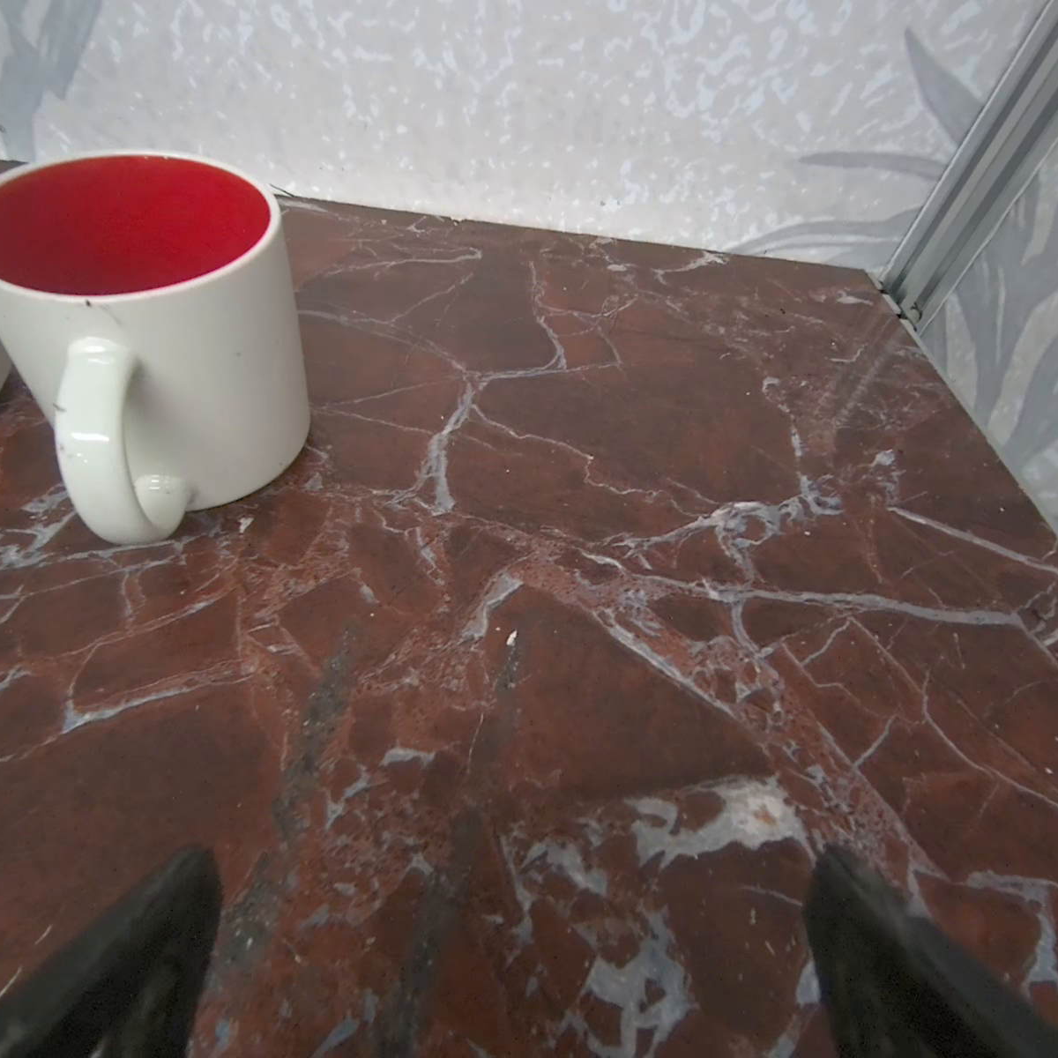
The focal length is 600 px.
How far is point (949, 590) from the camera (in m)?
0.235
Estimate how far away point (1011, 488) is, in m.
0.279
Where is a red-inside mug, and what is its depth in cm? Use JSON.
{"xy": [138, 320], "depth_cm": 15.5}
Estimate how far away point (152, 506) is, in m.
0.182
